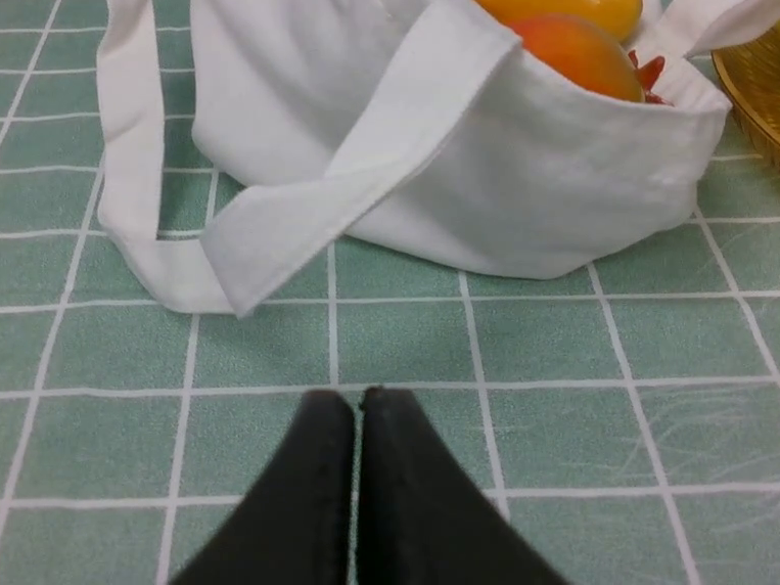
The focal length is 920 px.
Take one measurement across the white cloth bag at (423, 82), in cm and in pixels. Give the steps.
Actual size: about 22.2 cm
Opposite edges: (97, 82), (709, 82)
Apparent size = 709 - 97 = 612 px
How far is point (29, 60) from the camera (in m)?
0.435
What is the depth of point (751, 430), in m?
0.281
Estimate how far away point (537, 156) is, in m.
0.275
